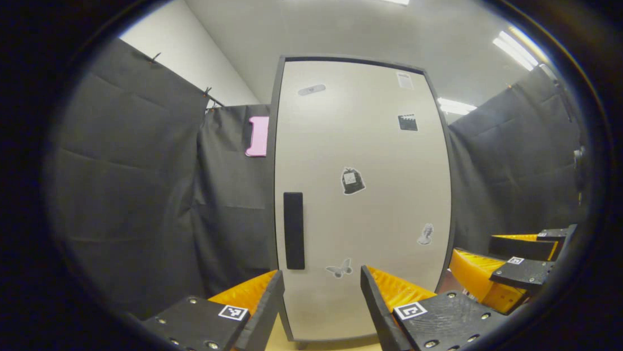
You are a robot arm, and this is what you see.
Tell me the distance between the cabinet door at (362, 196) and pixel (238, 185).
roughly 34.2in

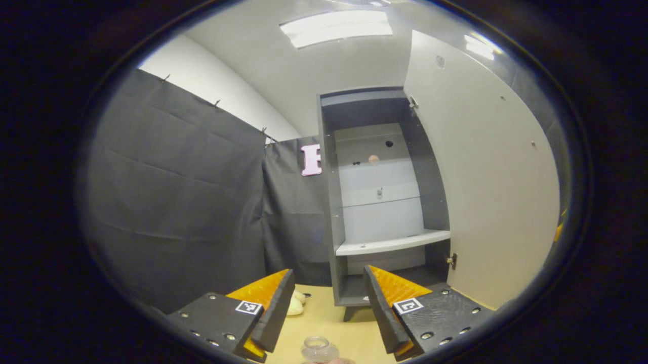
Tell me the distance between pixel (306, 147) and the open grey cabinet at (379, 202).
roughly 38.8in

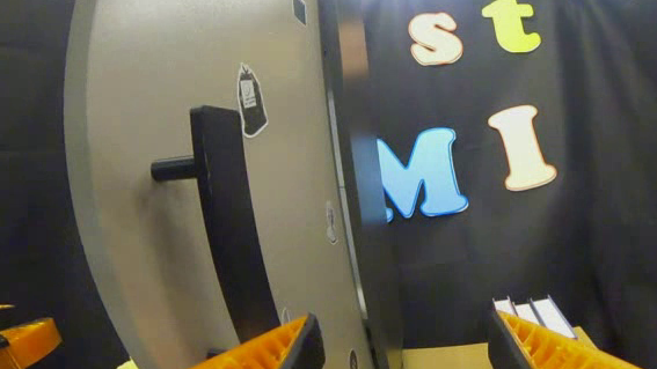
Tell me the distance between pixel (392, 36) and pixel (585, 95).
roughly 27.5in

